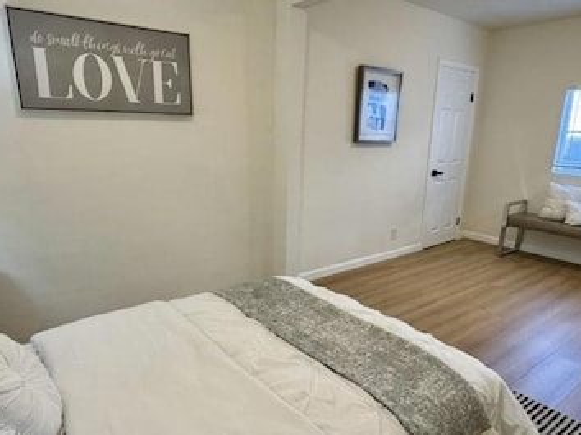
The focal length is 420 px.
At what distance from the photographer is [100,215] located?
8.64ft

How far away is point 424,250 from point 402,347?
3434 millimetres

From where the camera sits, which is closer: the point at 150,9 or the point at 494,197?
the point at 150,9

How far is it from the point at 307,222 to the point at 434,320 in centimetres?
131

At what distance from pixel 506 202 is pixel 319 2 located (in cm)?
326

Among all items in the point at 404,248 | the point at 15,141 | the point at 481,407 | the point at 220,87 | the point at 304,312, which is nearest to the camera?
the point at 481,407

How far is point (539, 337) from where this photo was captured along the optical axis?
9.00 ft

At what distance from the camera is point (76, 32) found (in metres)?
2.36

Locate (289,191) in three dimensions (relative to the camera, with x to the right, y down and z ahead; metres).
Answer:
(0.00, -0.19, 3.24)

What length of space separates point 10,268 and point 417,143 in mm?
3642

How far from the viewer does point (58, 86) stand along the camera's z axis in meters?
2.36

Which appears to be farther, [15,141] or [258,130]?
[258,130]

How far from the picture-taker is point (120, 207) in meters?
2.70

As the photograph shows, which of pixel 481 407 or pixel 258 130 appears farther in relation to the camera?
pixel 258 130

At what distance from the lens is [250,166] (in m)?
3.19

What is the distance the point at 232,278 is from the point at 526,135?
143 inches

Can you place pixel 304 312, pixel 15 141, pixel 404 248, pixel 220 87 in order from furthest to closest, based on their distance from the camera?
pixel 404 248 > pixel 220 87 > pixel 15 141 > pixel 304 312

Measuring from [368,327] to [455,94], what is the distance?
3.83 metres

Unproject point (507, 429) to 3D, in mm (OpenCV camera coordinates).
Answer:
(727, 707, 1328)

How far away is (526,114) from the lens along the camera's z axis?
458 centimetres

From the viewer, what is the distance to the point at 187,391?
122 cm

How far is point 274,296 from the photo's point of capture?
73.3 inches

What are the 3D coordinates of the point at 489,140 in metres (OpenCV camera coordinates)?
(2.39, -0.90, 4.92)
